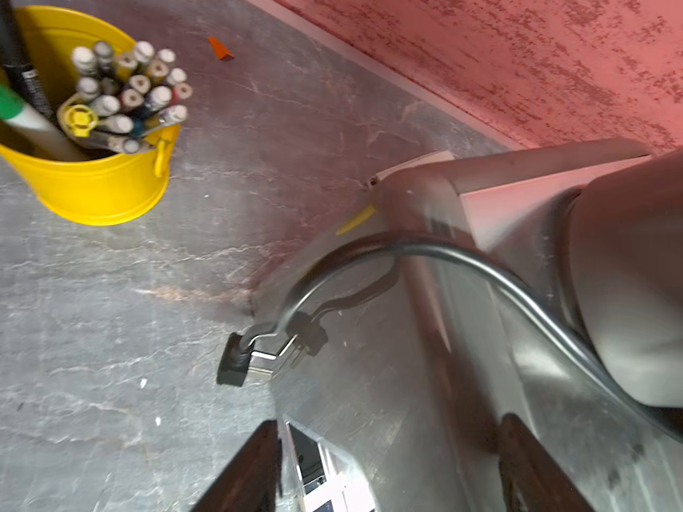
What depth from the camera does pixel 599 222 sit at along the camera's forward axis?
101 mm

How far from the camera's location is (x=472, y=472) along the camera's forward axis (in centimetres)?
9.5

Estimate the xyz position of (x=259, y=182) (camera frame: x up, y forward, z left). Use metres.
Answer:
(0.069, 0.371, 0.077)

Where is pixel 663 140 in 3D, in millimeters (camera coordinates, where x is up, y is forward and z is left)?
(158, 467, -472)

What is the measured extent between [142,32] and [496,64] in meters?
0.390

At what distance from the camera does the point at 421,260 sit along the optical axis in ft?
0.334

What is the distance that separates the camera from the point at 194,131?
0.357 meters

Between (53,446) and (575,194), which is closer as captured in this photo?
(575,194)

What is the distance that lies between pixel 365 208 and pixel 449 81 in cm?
43.8

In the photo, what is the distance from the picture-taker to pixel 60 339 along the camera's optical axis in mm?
296

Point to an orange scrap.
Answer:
(218, 48)

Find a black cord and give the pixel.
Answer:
[519, 295]

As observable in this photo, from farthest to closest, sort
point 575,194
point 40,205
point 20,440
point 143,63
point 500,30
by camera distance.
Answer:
1. point 500,30
2. point 40,205
3. point 20,440
4. point 143,63
5. point 575,194

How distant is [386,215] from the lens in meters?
0.109

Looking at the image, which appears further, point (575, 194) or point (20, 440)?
point (20, 440)

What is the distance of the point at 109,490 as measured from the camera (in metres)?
0.291

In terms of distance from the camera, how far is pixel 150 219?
33.1cm

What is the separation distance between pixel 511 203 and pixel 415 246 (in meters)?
0.041

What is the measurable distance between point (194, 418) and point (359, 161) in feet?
0.913
